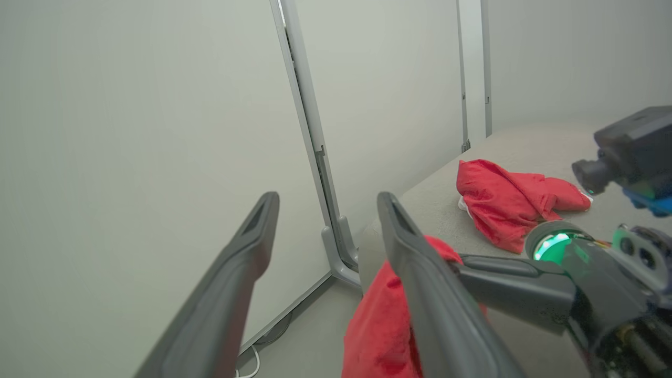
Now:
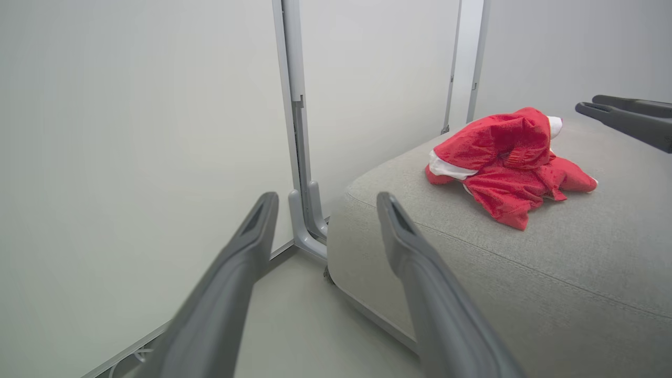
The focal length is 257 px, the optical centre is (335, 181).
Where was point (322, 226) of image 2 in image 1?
[355, 255]
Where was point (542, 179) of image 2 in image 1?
[533, 204]
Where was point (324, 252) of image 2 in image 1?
[358, 279]
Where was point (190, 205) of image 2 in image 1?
hidden
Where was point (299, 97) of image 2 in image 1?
[320, 148]
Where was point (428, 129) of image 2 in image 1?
[448, 147]
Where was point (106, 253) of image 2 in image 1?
[182, 299]
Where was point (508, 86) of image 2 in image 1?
[520, 97]
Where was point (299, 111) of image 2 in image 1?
[322, 158]
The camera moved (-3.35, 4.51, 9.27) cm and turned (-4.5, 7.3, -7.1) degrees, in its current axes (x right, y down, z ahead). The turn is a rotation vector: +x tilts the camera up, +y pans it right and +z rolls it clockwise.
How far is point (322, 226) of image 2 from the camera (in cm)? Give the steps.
Same point in image 1: (355, 255)
Lens distortion: small
With the camera's turn undone = (355, 255) rotated by (4.5, -7.3, 7.1) degrees = (314, 233)
Disparity in x = 314 - 322 = -8 px, too small to triangulate
Depth ~ 86.0 cm
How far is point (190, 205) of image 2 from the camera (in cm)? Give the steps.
Same point in image 1: hidden, so can't triangulate
Depth ~ 53.9 cm
